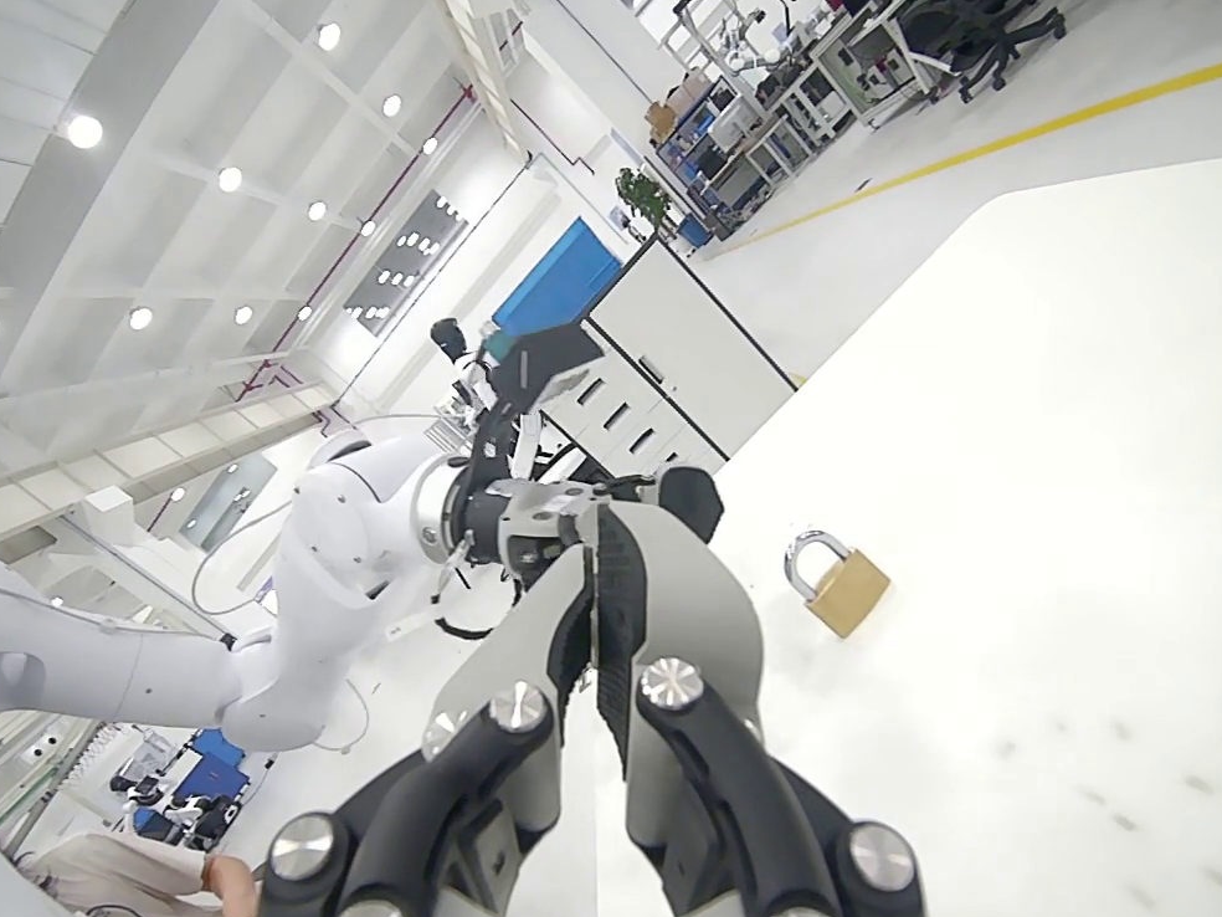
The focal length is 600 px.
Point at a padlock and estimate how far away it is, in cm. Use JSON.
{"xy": [846, 590], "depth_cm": 33.6}
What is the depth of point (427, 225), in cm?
561.3
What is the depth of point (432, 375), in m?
5.571
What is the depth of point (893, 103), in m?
4.135
